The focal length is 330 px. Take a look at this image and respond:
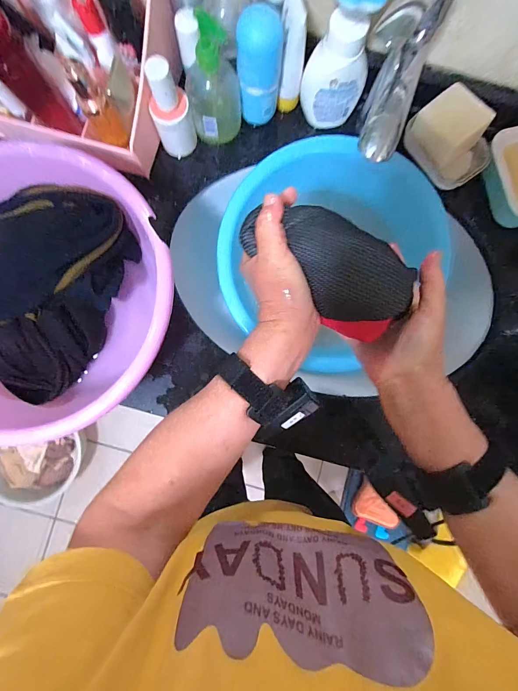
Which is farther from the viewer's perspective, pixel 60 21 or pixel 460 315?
pixel 460 315

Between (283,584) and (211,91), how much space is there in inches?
20.64

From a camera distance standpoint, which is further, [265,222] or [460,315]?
[460,315]

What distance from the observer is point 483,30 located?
39.6 centimetres

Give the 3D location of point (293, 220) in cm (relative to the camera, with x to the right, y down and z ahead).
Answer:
(2.8, -10.3, 27.0)

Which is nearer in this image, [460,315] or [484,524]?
[484,524]

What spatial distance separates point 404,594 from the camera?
0.20m

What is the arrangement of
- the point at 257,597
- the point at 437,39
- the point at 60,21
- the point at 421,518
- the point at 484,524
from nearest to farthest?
the point at 257,597, the point at 484,524, the point at 421,518, the point at 60,21, the point at 437,39

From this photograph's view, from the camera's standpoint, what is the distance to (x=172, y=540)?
24.9cm

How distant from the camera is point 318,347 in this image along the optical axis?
0.50 meters

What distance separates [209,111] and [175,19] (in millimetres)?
97

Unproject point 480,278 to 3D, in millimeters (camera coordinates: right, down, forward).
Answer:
(325, -99, 481)

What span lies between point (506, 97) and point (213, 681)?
2.217 feet

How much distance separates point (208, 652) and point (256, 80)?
54.6 cm

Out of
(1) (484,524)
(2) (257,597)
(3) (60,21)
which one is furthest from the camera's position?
(3) (60,21)

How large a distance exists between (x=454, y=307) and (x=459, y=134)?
0.758 feet

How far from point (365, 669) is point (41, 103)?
1.990ft

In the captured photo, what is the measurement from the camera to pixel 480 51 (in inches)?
16.23

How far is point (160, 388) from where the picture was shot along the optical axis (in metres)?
0.46

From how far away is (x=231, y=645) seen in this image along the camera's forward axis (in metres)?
0.17

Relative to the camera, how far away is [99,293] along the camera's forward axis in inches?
15.76

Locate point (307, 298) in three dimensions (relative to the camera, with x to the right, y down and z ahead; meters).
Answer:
(0.040, -0.039, 0.270)

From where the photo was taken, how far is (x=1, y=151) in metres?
0.39
